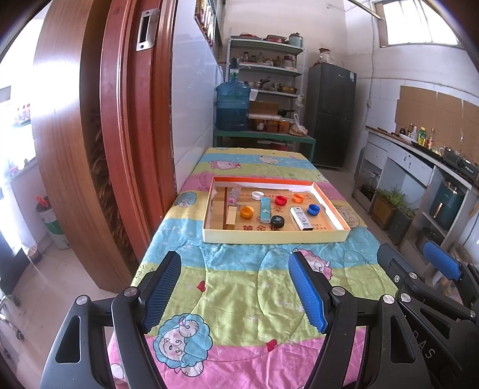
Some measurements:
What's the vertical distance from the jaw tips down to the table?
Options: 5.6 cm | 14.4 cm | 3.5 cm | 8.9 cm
14.4 cm
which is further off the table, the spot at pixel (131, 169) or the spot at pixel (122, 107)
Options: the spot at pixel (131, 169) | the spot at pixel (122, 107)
the spot at pixel (122, 107)
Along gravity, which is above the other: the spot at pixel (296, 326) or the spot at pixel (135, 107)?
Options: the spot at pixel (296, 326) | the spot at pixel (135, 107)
the spot at pixel (135, 107)
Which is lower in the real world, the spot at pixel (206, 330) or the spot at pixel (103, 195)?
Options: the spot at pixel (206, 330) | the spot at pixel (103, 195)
the spot at pixel (206, 330)
